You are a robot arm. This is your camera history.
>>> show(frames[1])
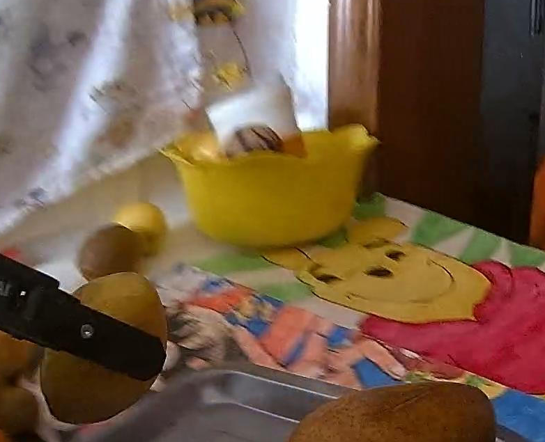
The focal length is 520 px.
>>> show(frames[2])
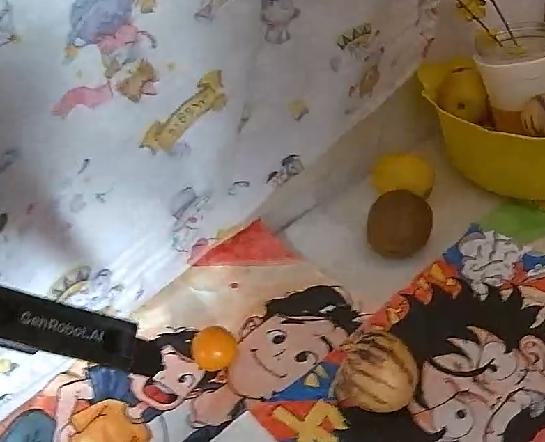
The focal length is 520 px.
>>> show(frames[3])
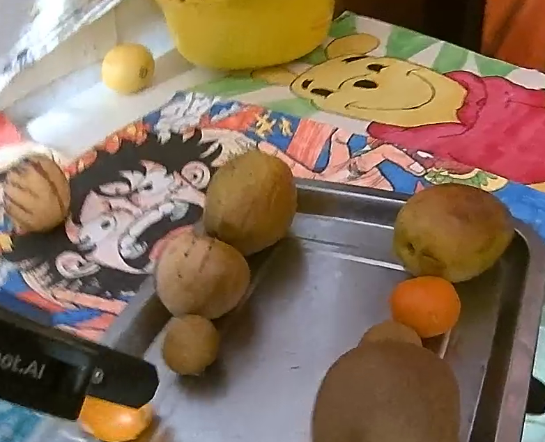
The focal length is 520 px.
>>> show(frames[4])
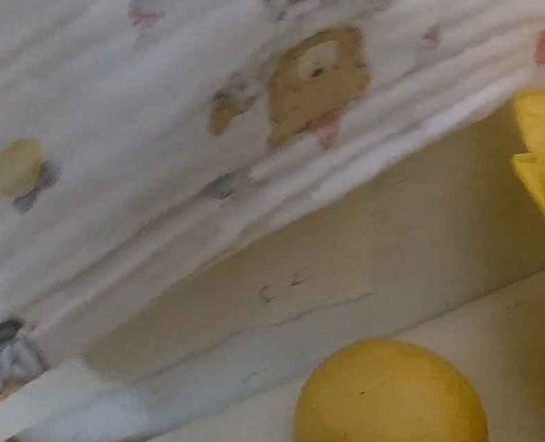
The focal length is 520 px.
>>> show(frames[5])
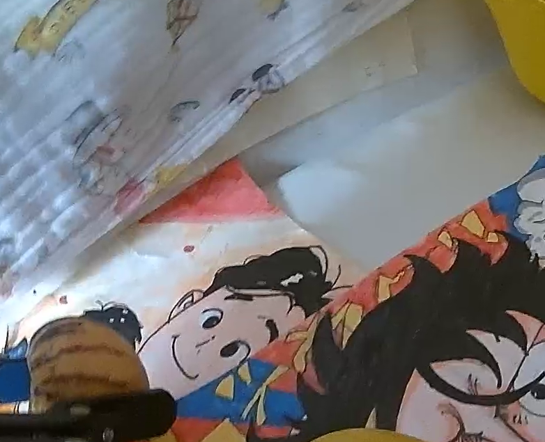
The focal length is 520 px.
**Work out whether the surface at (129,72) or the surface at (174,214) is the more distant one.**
The surface at (174,214).

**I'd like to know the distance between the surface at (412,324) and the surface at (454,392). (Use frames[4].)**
About 8.8 cm.

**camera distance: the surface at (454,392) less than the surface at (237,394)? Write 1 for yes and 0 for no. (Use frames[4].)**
1

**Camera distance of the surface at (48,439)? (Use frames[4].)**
About 16.5 cm.

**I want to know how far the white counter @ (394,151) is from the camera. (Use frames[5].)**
About 33.9 cm.

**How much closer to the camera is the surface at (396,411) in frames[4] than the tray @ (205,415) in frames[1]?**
15.3 cm.

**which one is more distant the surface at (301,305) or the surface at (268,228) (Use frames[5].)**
The surface at (268,228).

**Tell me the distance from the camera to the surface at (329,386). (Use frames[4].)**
About 12.0 cm.

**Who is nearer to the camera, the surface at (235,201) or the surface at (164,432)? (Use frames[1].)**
The surface at (164,432).

